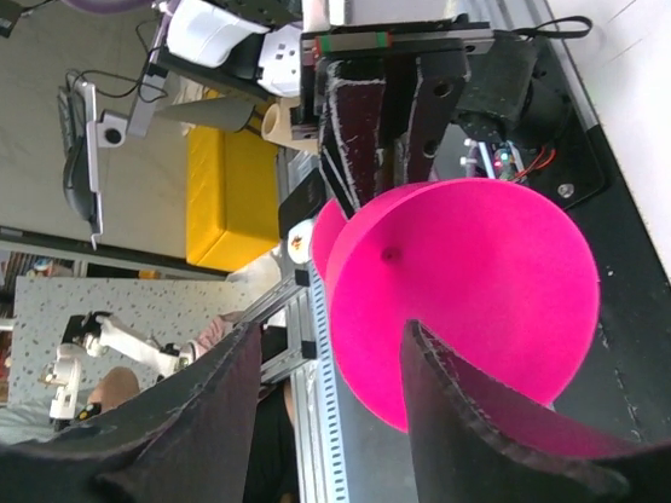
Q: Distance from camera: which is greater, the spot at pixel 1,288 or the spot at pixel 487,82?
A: The spot at pixel 1,288
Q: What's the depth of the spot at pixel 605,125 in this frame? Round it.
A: Roughly 48 cm
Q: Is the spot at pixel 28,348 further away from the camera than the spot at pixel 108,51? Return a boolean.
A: False
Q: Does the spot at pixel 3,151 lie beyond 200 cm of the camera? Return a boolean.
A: True
